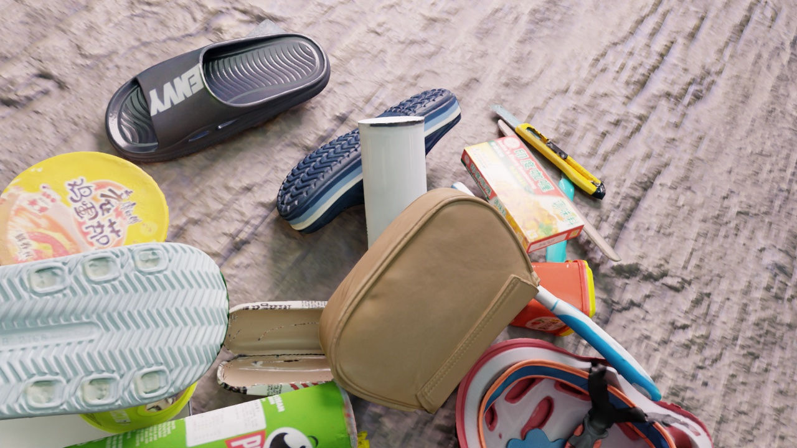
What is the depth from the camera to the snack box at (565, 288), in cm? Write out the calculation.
Edge pixels: (517, 314), (594, 314)
True size across the view ≈ 8.8 cm
Size in the image = 594 − 517 = 77 px
Focal length ≈ 570 px
Depth = focal length × true size ÷ size in the image = 570 × 8.8 ÷ 77 = 65.1 cm
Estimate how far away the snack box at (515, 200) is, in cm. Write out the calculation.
Edge pixels: (484, 142), (561, 241)
True size across the view ≈ 15.1 cm
Size in the image = √((561 − 484)² + (241 − 142)²) = 125 px
Depth = focal length × true size ÷ size in the image = 570 × 15.1 ÷ 125 = 68.9 cm
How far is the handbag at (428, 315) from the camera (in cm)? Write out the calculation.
Edge pixels: (499, 212), (348, 392)
True size across the view ≈ 21.7 cm
Size in the image = √((499 − 348)² + (392 − 212)²) = 235 px
Depth = focal length × true size ÷ size in the image = 570 × 21.7 ÷ 235 = 52.6 cm
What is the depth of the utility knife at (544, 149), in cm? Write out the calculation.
Edge pixels: (491, 105), (604, 195)
True size across the view ≈ 19.8 cm
Size in the image = √((604 − 491)² + (195 − 105)²) = 144 px
Depth = focal length × true size ÷ size in the image = 570 × 19.8 ÷ 144 = 78.4 cm
